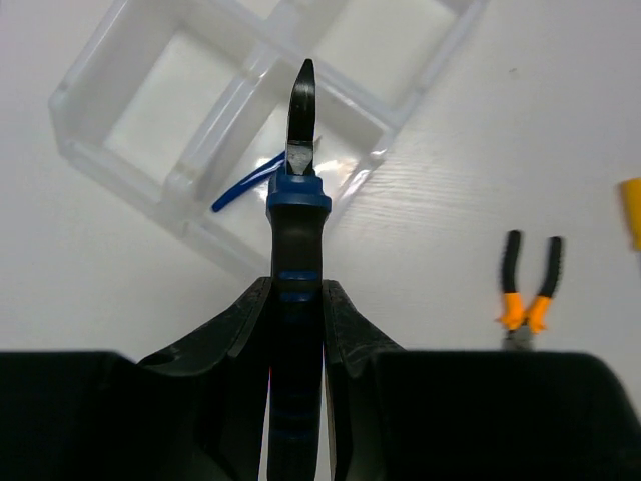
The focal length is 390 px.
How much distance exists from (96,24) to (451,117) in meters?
0.355

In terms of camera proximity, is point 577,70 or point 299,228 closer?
point 299,228

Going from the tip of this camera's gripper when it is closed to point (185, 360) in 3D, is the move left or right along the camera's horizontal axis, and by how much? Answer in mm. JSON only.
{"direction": "left", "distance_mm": 19}

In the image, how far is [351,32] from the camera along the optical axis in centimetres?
37.1

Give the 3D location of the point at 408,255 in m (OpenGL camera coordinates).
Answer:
(0.092, -0.010, -0.383)

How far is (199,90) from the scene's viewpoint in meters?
0.377

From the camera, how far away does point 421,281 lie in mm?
383

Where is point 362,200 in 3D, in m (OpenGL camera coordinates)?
(0.047, 0.042, -0.381)

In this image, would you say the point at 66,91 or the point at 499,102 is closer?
the point at 66,91

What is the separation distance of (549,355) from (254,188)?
1.177 feet

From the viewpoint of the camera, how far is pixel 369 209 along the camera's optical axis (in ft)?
1.251

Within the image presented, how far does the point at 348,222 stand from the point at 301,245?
25.5 cm

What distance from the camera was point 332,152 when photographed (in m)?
0.377

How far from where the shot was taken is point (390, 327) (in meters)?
0.386

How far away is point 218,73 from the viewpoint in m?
0.375

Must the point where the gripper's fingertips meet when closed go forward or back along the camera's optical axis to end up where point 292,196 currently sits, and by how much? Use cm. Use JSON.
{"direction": "back", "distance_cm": 2.0}

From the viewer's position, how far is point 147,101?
0.377 metres

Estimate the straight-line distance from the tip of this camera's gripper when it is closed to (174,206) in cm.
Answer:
21.7

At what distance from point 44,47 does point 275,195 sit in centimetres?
39.5

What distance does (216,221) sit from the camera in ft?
1.239

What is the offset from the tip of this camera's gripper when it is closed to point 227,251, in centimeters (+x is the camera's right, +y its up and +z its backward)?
(-7.4, 1.0, -21.9)

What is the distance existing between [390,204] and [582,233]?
7.44 inches

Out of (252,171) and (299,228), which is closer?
(299,228)

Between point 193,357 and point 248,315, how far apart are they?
30 mm

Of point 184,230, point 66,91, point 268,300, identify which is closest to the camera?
point 268,300

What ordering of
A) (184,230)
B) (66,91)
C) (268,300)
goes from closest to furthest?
1. (268,300)
2. (66,91)
3. (184,230)

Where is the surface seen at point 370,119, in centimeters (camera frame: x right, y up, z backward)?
(4.4, 9.5, -30.1)
